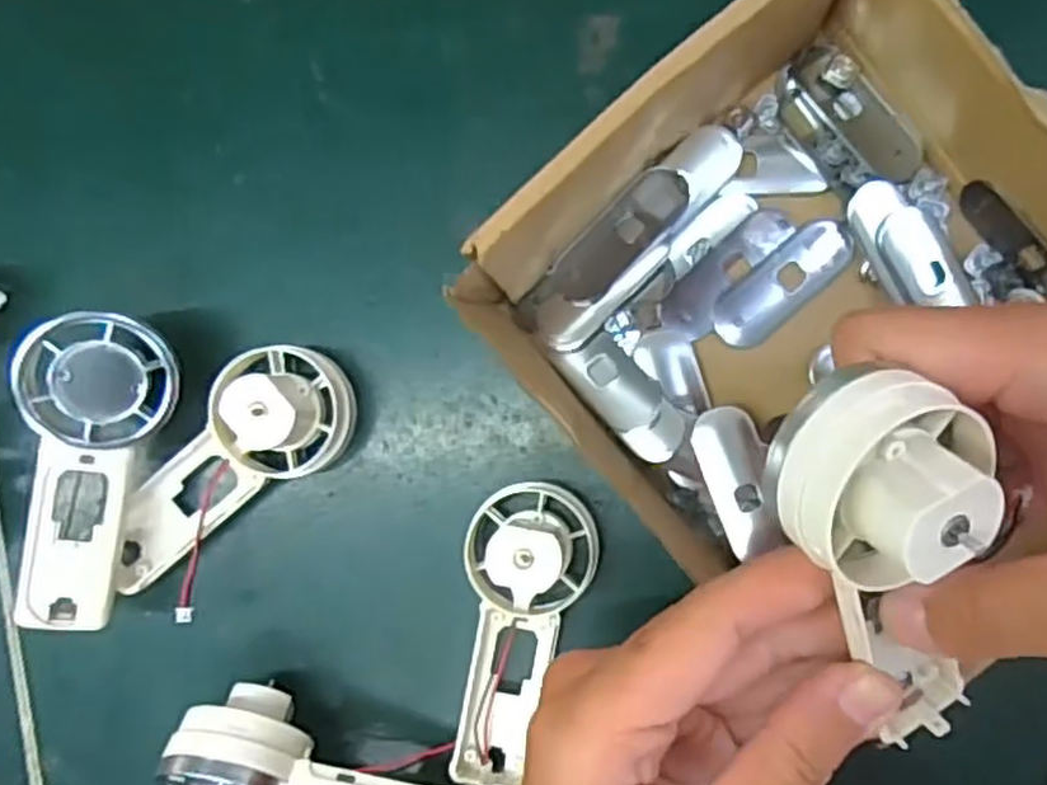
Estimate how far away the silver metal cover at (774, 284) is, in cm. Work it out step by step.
Edge pixels: (720, 339), (843, 231)
Physical size ~ 5.0 cm
Size in pixels = sqrt((843 - 720)**2 + (339 - 231)**2) = 164 px
Focal length ~ 860 px
Depth = focal length * physical size / size in pixels = 860 * 5.0 / 164 = 26.2 cm
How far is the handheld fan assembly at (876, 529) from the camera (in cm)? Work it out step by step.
Edge pixels: (814, 388), (965, 702)
Physical size ~ 7.1 cm
Size in pixels = sqrt((965 - 814)**2 + (702 - 388)**2) = 348 px
Depth = focal length * physical size / size in pixels = 860 * 7.1 / 348 = 17.5 cm
